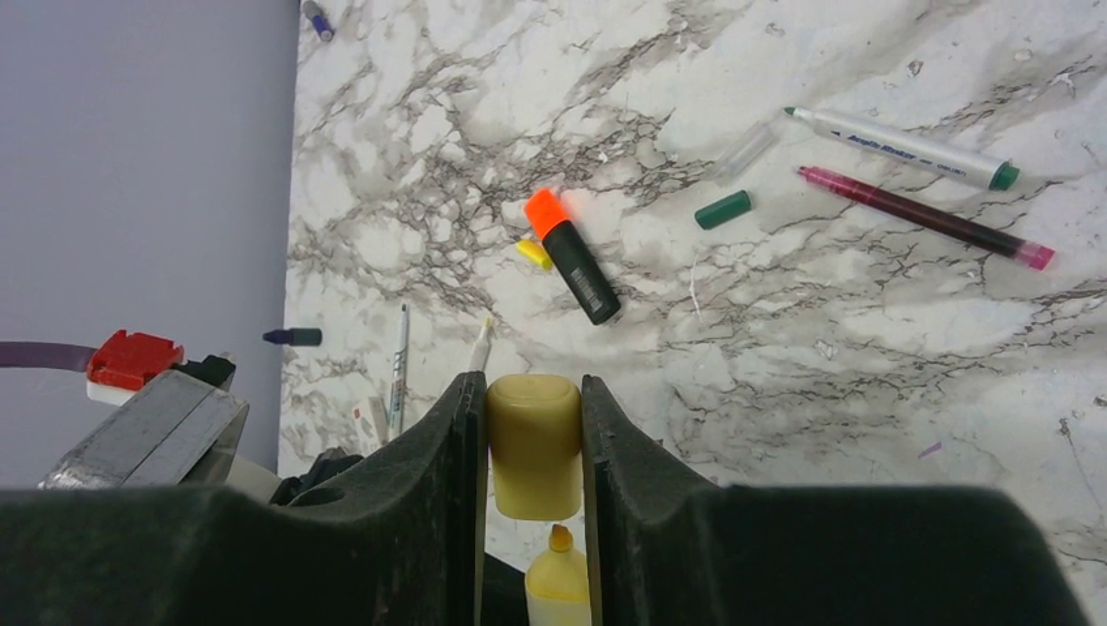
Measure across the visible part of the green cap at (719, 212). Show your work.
Real span ≈ 3.2 cm
Opposite edges: (697, 223), (749, 198)
Span in the image = √((749 - 697)² + (223 - 198)²) = 58 px
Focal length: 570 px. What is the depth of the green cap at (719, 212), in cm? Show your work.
Depth = focal length × real span / span in the image = 570 × 3.2 / 58 = 31.4 cm
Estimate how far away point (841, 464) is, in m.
0.29
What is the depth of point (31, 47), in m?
0.55
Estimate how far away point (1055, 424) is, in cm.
23.8
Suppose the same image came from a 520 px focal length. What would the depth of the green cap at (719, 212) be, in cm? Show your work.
Depth = focal length × real span / span in the image = 520 × 3.2 / 58 = 28.7 cm
